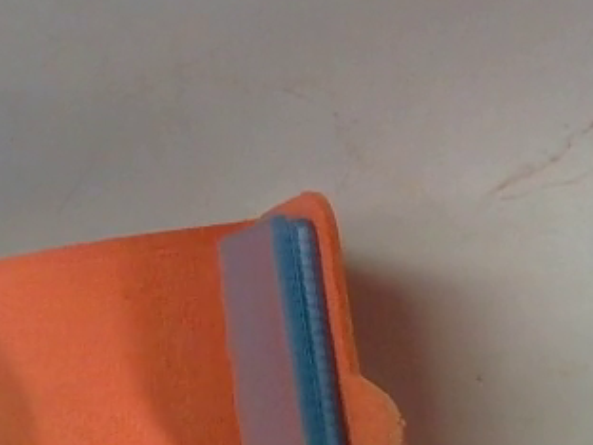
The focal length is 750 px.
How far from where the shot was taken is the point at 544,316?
0.131 meters

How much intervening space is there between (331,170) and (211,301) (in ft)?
0.128

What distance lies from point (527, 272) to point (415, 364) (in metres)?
0.033

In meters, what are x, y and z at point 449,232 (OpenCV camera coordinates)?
(0.030, 0.002, 0.145)

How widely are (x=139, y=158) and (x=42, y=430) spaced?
3.31 inches

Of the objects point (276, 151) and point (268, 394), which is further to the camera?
point (276, 151)

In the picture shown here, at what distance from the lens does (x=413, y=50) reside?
150 mm

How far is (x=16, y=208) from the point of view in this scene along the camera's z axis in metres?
0.287

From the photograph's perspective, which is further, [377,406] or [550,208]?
[550,208]

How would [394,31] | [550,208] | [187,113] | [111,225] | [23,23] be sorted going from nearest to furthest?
1. [550,208]
2. [394,31]
3. [187,113]
4. [111,225]
5. [23,23]

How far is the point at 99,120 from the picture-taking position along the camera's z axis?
0.791 feet

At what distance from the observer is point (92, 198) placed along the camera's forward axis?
246mm

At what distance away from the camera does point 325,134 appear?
16.9 cm

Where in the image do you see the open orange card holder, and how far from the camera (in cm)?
(109, 379), 16.9 cm

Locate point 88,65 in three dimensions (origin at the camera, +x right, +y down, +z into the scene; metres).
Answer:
(-0.065, -0.049, 0.245)

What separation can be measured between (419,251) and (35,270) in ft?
0.303

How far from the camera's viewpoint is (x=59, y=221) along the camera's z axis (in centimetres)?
26.3

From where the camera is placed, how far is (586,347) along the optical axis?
0.125 meters
